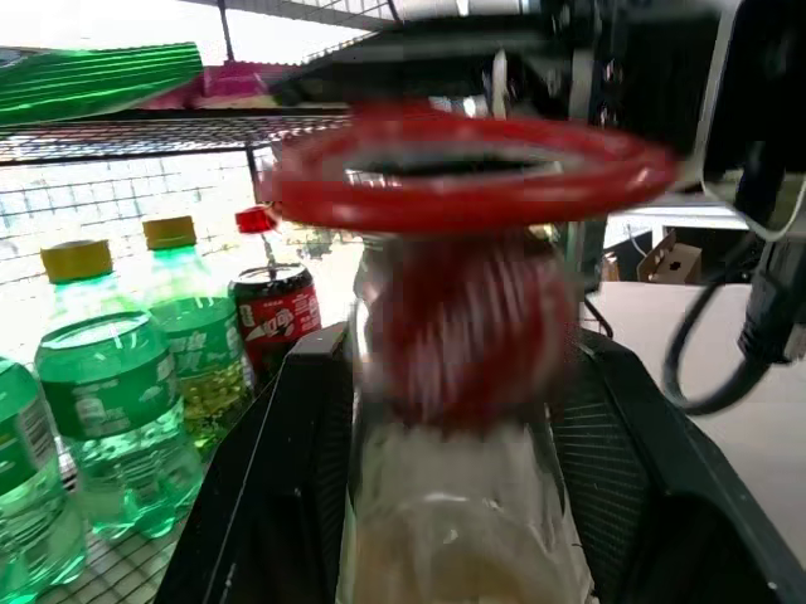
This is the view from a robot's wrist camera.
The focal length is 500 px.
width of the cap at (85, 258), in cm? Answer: Something like 1.8 cm.
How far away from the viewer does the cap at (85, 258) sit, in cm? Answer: Roughly 24.0 cm.
